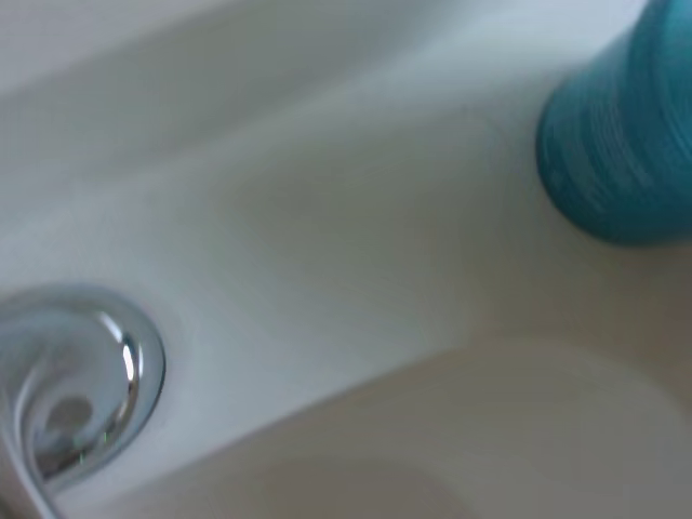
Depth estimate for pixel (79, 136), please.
18.2 centimeters
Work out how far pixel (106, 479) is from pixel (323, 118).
11.9 centimeters
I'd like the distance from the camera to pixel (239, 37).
19.1 centimeters
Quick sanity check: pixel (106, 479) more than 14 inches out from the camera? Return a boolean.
false
